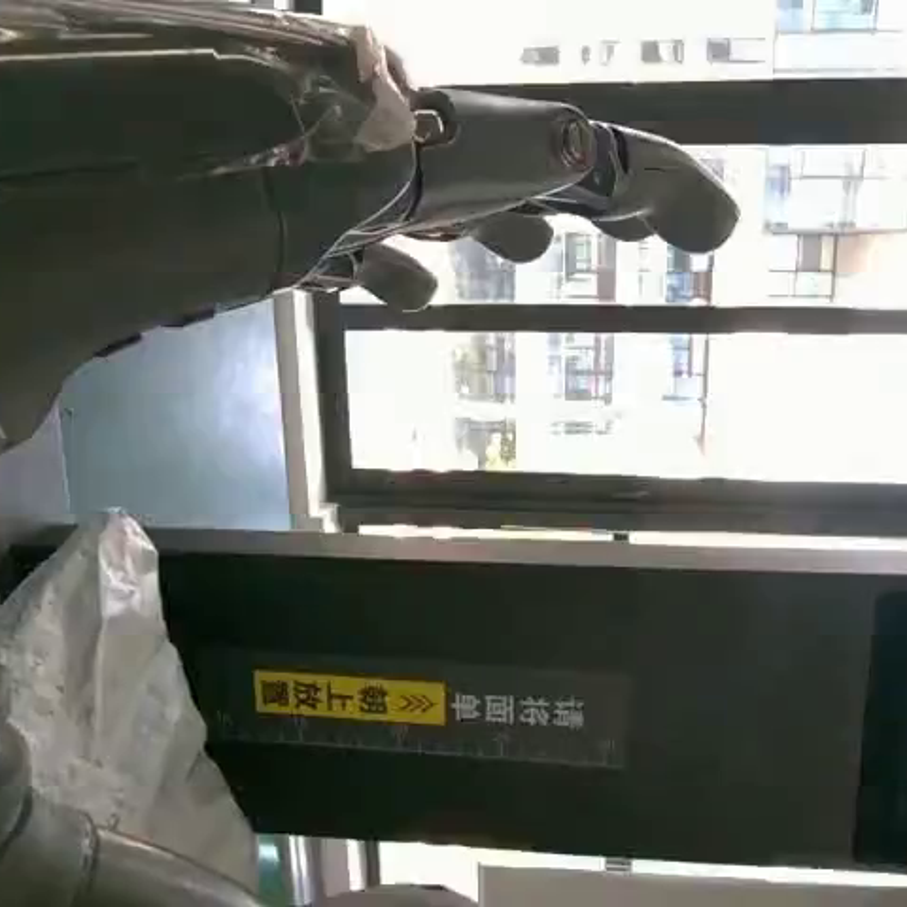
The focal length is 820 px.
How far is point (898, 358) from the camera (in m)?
2.135
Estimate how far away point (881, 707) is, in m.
0.343
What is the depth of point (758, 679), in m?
0.345
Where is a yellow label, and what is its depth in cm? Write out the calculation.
Position in the image: (344, 698)
Opposite edges: (256, 691), (445, 704)
Apparent size = sqrt((445 - 256)^2 + (704 - 691)^2) = 189 px
Real size: about 8.6 cm
Distance from the camera = focal length * real size / apparent size = 820 * 8.6 / 189 = 37.3 cm
